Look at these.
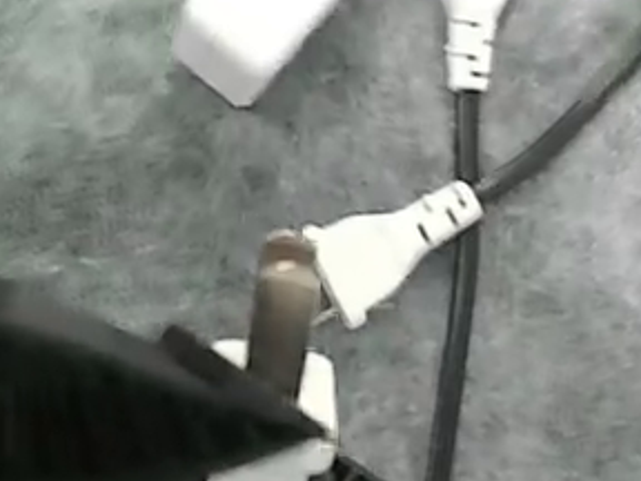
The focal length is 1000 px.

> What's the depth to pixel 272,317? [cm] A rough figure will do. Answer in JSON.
{"value_cm": 10}
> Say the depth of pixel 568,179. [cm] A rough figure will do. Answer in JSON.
{"value_cm": 24}
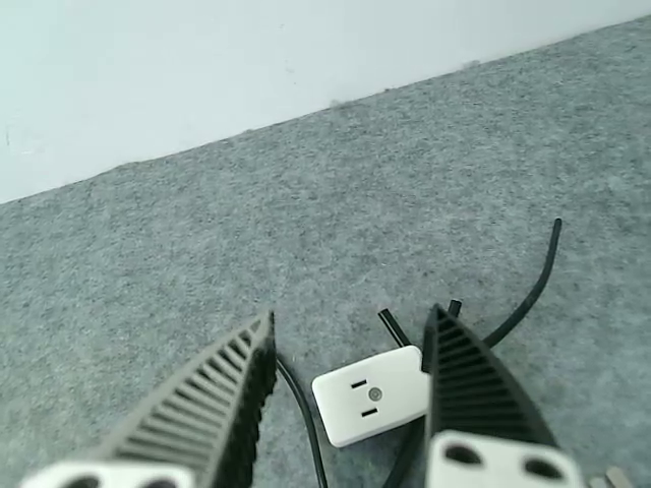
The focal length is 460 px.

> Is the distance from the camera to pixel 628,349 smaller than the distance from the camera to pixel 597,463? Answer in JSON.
{"value": false}
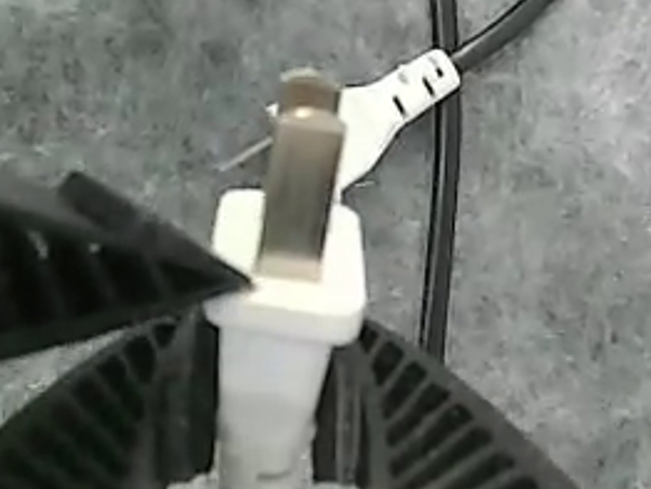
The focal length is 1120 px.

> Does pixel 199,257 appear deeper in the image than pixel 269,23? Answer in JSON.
{"value": false}
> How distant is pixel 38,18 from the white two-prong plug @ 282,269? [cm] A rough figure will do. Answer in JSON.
{"value_cm": 14}
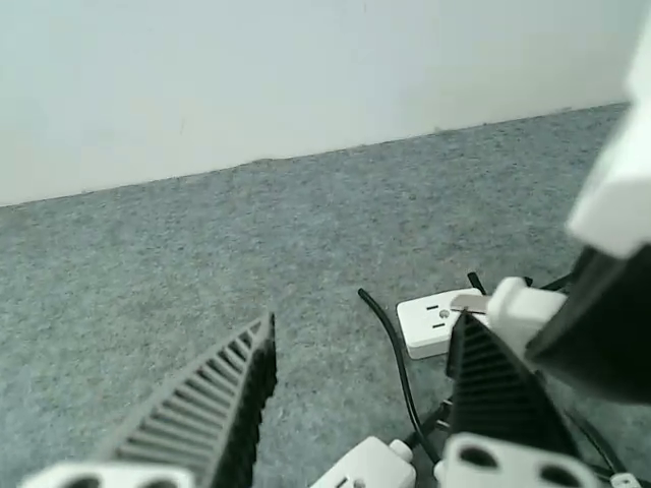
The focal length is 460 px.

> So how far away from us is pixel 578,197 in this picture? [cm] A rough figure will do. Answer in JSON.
{"value_cm": 35}
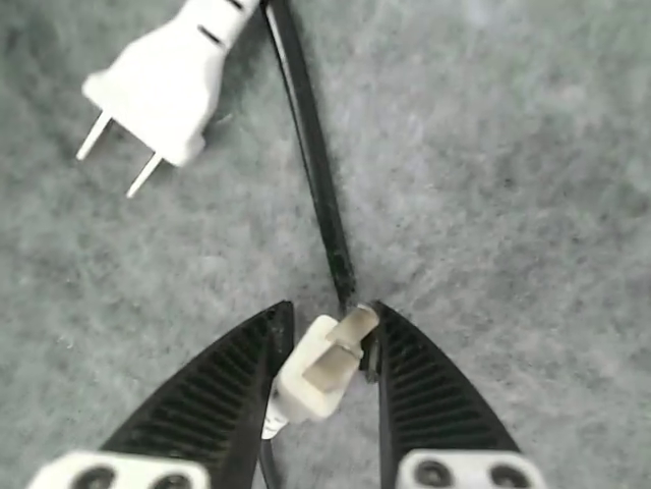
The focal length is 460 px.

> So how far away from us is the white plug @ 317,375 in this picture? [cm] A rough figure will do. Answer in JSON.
{"value_cm": 11}
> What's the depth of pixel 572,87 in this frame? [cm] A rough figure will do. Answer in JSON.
{"value_cm": 10}
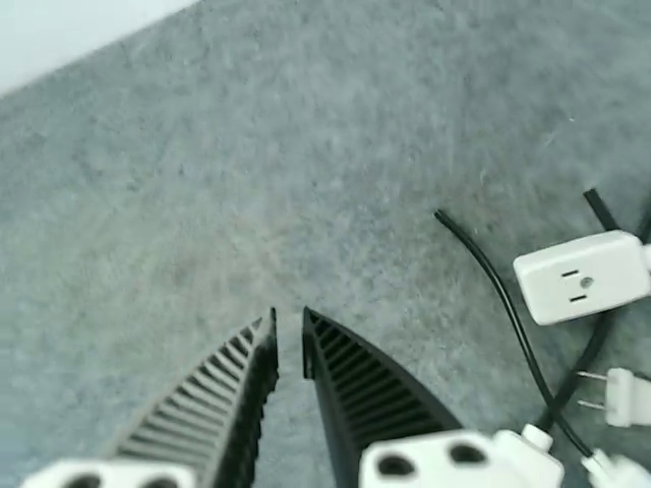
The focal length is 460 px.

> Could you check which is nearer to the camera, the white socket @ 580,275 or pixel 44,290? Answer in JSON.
{"value": "white socket @ 580,275"}
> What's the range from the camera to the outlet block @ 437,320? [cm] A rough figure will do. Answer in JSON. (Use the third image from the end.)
{"value_cm": 26}
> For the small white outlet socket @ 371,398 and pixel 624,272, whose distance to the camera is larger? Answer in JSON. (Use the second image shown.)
{"value": "pixel 624,272"}
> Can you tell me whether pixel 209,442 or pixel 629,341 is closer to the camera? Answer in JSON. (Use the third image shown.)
{"value": "pixel 209,442"}
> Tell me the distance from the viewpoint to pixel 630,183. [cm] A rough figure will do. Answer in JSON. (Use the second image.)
{"value_cm": 28}
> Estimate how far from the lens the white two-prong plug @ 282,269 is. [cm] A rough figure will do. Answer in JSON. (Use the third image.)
{"value_cm": 11}
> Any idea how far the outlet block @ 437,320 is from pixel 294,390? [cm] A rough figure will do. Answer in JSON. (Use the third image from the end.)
{"value_cm": 9}
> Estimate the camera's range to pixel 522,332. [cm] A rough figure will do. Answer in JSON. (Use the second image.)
{"value_cm": 23}
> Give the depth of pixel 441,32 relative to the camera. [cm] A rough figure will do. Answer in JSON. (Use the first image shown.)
{"value_cm": 23}
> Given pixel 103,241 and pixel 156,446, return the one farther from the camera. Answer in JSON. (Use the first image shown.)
{"value": "pixel 103,241"}
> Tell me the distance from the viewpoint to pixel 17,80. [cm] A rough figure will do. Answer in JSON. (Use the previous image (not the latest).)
{"value_cm": 10}
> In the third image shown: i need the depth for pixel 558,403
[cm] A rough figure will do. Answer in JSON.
{"value_cm": 25}
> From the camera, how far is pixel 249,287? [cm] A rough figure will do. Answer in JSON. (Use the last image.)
{"value_cm": 27}
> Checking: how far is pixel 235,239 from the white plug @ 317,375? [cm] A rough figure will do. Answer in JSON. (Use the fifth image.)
{"value_cm": 4}
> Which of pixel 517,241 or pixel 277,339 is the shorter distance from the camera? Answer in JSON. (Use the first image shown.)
{"value": "pixel 277,339"}
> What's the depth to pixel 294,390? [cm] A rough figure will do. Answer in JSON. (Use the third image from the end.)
{"value_cm": 26}
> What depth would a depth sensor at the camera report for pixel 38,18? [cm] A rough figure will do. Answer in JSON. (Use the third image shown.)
{"value_cm": 22}
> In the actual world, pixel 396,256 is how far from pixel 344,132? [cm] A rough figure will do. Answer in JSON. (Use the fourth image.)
{"value_cm": 18}
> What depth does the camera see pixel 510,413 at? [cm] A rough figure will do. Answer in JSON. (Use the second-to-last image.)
{"value_cm": 14}
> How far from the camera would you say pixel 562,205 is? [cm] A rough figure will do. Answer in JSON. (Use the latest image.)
{"value_cm": 23}
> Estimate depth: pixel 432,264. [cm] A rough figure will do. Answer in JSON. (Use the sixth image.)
{"value_cm": 24}
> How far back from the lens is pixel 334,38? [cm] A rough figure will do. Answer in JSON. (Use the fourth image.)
{"value_cm": 40}
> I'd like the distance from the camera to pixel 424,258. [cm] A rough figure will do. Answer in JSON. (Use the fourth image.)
{"value_cm": 33}
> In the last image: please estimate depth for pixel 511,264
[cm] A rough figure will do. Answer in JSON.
{"value_cm": 23}
